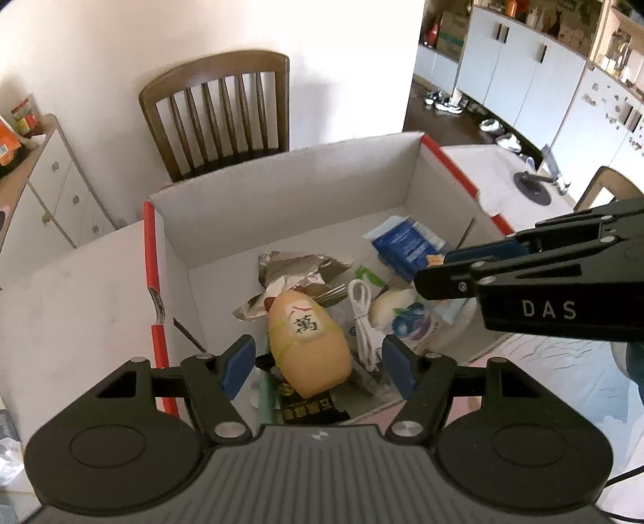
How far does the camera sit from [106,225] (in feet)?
2.545

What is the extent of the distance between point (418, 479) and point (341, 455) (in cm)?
1.6

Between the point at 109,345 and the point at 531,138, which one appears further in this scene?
the point at 531,138

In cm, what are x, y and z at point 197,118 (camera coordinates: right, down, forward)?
(-33.4, -42.3, 71.2)

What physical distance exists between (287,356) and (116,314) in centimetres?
21.8

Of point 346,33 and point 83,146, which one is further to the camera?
point 346,33

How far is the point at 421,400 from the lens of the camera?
72 millimetres

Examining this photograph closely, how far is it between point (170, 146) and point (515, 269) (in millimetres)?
867

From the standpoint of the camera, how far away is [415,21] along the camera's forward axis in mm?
732

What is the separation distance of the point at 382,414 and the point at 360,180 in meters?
0.218

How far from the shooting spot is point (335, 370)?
17.4 centimetres

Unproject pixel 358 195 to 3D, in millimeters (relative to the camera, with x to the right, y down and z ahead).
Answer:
(41, -79, 309)

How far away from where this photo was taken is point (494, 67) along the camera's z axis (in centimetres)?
147.5

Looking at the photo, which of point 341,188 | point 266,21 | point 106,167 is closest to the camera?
point 341,188

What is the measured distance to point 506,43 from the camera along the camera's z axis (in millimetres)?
1274

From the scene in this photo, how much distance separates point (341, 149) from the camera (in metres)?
0.253

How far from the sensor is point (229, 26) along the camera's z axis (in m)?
0.572

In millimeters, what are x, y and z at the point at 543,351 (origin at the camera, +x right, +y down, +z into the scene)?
(244, 86, 256)

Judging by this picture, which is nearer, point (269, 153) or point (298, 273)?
point (298, 273)

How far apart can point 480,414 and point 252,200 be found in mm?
242

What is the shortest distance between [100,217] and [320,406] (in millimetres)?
909

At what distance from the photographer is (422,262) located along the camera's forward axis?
22.2 centimetres

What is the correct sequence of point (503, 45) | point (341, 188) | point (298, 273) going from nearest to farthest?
point (298, 273)
point (341, 188)
point (503, 45)
